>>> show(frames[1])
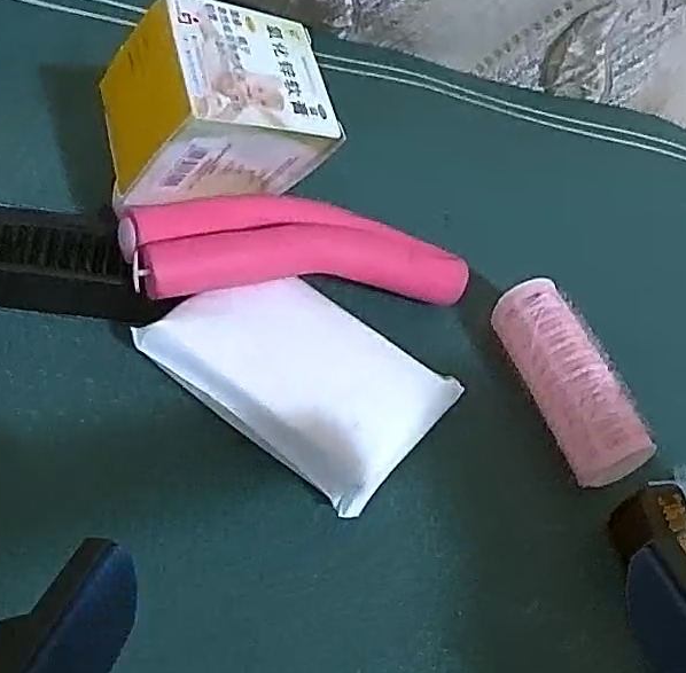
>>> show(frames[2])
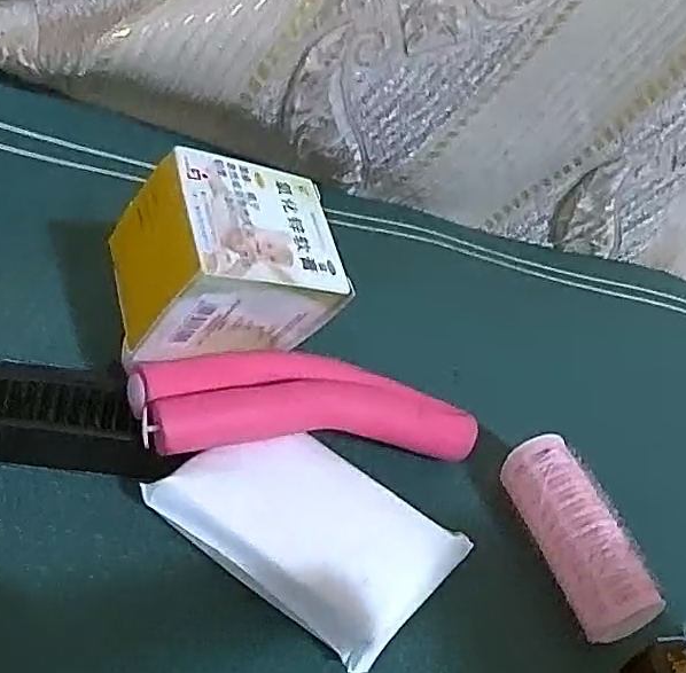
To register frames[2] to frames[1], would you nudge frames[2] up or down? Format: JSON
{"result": "up"}
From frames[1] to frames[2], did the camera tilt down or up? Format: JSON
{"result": "up"}
